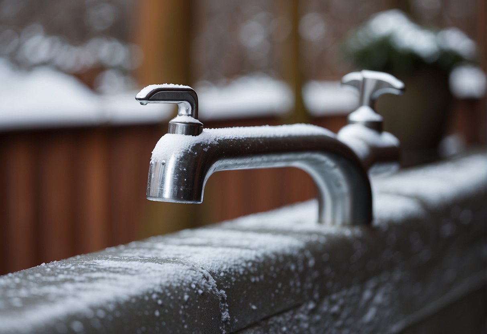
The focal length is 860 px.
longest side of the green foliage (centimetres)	23
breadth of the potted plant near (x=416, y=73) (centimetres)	27
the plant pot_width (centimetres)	17
